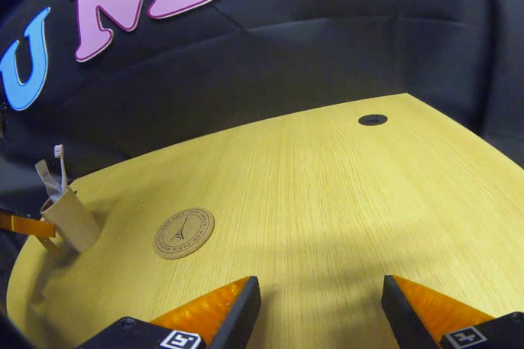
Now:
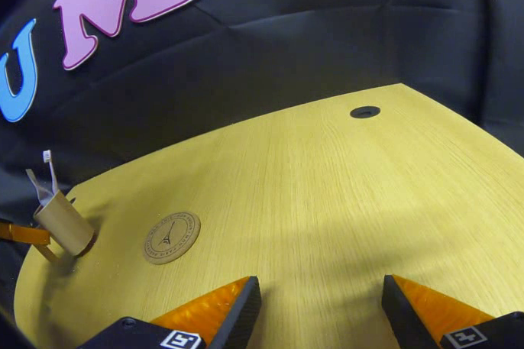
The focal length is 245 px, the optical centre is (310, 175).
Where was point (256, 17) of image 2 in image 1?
[273, 21]
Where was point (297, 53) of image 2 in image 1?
[310, 60]
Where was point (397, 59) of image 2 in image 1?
[405, 69]
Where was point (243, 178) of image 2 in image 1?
[256, 178]
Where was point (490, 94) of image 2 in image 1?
[491, 107]
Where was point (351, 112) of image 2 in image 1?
[359, 119]
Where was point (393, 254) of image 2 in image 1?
[403, 251]
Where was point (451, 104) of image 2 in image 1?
[454, 115]
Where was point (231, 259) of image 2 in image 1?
[247, 255]
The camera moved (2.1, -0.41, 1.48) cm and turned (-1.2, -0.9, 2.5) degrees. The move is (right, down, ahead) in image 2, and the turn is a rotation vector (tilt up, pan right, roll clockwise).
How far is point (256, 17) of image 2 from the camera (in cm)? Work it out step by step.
Same point in image 1: (273, 21)
Lens distortion: too large to triangulate
Estimated depth: about 35.6 cm
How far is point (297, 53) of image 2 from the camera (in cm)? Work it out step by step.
Same point in image 1: (310, 60)
Lens distortion: too large to triangulate
Estimated depth: about 42.7 cm
